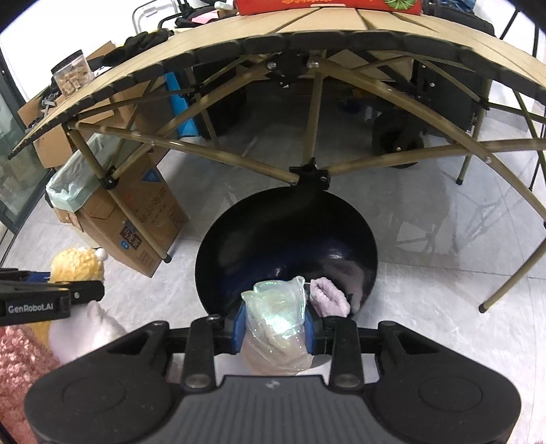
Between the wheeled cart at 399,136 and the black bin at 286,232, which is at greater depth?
The wheeled cart.
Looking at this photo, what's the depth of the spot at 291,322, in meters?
0.123 meters.
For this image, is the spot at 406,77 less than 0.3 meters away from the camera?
No.
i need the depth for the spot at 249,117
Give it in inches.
41.3 inches.
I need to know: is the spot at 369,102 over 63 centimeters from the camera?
Yes.
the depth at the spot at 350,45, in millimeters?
97 millimeters.
